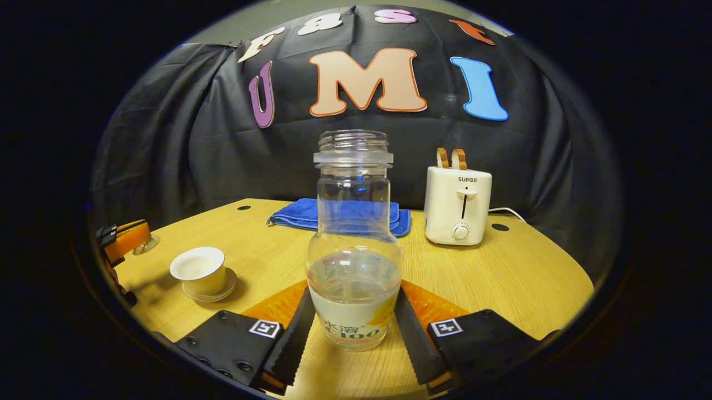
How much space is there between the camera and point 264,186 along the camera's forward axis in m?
0.67

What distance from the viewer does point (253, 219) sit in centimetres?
48.3

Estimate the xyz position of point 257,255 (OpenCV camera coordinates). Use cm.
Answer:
(-18.6, 10.9, 28.4)

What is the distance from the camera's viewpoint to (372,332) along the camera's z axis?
9.5 cm

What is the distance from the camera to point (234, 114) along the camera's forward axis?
0.58 m

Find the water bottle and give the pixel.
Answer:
[354, 245]

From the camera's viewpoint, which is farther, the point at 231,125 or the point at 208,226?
the point at 231,125

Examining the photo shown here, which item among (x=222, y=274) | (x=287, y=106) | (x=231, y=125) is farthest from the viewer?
(x=231, y=125)

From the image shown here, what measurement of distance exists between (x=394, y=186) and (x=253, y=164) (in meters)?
0.58

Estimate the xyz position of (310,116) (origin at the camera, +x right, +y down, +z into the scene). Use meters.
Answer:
(-0.157, -0.337, 0.518)

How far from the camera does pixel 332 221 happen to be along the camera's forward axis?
9.1 cm

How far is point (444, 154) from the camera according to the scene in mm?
344

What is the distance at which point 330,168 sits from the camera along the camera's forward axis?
0.278 feet

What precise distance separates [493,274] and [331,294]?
273 mm

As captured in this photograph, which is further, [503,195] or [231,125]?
[231,125]

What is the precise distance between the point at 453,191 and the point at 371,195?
25.8cm

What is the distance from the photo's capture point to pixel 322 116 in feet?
1.67

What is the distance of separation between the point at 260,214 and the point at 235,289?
404 millimetres
